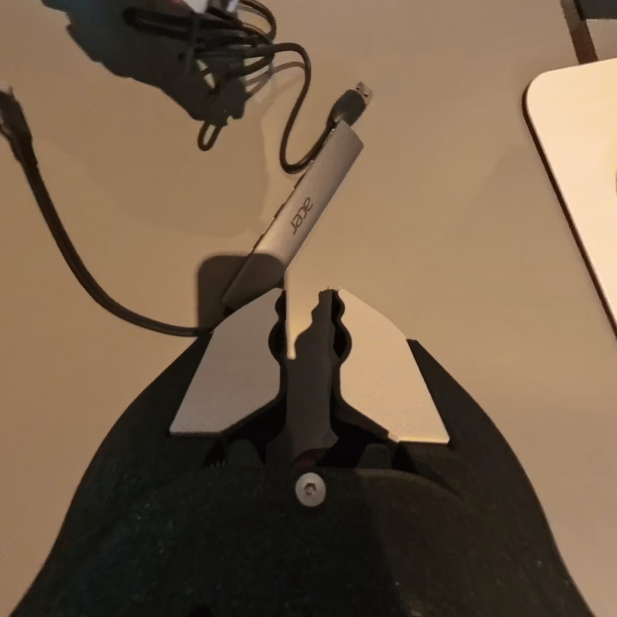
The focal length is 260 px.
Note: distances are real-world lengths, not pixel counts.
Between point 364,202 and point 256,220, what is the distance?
6.8cm

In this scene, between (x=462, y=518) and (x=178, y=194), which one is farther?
(x=178, y=194)

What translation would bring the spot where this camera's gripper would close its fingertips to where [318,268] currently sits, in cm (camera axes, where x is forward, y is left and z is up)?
(0.8, -0.5, 1.5)

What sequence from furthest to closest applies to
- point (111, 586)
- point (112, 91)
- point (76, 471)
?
point (112, 91)
point (76, 471)
point (111, 586)

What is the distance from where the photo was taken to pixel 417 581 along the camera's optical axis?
0.040 meters

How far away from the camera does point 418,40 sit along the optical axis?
0.594ft

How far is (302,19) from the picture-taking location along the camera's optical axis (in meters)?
0.169

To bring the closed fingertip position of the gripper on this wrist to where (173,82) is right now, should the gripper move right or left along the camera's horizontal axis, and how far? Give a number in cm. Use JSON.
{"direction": "left", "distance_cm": 8.0}

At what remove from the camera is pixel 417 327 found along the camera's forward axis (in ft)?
0.518

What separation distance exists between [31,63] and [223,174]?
0.116 m

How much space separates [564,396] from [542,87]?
0.218 meters

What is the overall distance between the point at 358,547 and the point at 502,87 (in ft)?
0.916

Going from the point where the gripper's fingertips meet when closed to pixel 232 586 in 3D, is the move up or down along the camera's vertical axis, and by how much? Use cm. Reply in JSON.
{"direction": "down", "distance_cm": 5.0}

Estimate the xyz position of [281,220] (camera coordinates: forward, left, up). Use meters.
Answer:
(0.151, 0.016, 0.051)

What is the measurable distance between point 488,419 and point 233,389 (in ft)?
0.228

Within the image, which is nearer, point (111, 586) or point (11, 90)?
point (111, 586)

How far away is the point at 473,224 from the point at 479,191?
0.080 ft

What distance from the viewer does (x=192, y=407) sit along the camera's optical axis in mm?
69

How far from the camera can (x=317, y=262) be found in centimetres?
15.3

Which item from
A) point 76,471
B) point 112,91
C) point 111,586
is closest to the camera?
point 111,586

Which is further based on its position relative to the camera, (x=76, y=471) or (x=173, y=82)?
(x=173, y=82)

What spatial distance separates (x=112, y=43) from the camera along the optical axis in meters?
0.149

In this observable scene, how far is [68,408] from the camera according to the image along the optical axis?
0.414 feet

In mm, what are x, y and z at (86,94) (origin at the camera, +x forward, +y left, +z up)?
(144, 123, 119)

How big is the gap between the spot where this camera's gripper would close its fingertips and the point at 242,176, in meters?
0.080

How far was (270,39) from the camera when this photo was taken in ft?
0.536

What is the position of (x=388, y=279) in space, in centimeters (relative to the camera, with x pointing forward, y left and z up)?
(15.9, -4.9, 1.8)
